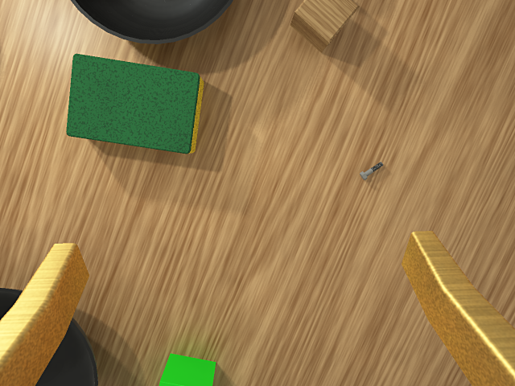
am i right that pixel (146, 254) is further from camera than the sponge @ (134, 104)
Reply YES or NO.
YES

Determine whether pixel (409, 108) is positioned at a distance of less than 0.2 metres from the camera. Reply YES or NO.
NO

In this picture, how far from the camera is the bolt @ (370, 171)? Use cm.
37.5 centimetres

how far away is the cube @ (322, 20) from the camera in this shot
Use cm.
32.5 centimetres

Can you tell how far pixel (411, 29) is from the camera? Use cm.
36.5 centimetres

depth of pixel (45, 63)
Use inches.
14.2 inches

